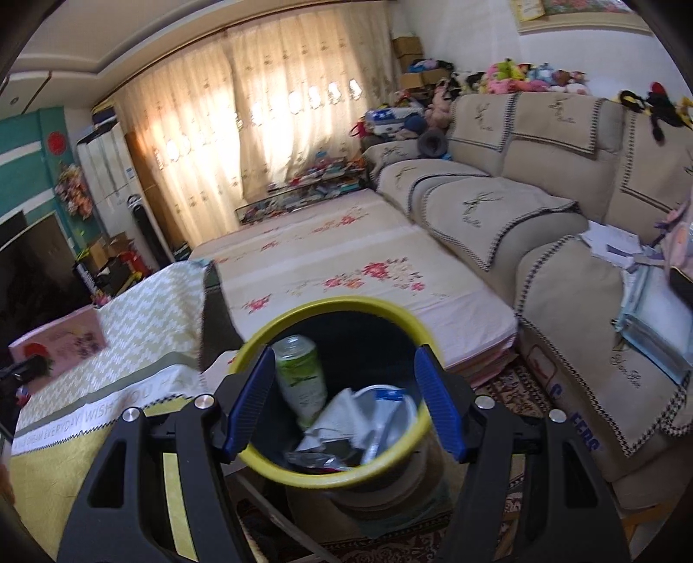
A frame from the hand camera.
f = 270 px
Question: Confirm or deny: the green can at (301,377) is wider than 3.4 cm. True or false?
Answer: True.

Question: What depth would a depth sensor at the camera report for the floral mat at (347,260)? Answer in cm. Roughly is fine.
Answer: 144 cm.

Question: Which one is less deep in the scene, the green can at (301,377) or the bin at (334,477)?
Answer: The bin.

